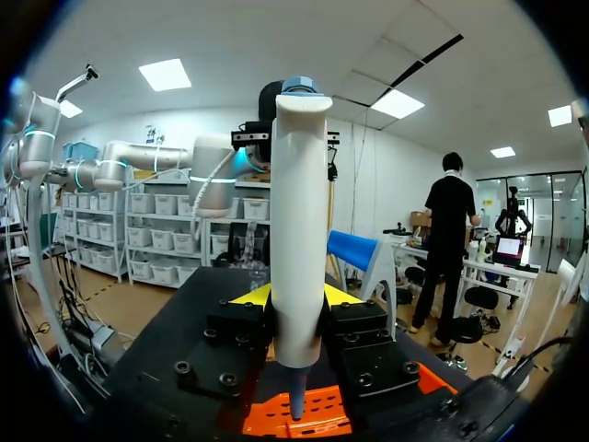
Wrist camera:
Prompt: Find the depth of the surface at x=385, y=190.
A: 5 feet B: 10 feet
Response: B

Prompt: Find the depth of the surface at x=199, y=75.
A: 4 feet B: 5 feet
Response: B

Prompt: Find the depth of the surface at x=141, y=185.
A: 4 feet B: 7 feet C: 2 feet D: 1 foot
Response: B

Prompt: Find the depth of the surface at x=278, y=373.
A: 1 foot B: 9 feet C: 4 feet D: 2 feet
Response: A

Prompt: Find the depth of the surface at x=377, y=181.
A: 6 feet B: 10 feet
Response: B

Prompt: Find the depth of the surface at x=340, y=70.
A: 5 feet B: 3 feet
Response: A

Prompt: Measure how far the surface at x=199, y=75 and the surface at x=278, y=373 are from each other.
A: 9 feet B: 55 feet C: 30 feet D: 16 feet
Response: A

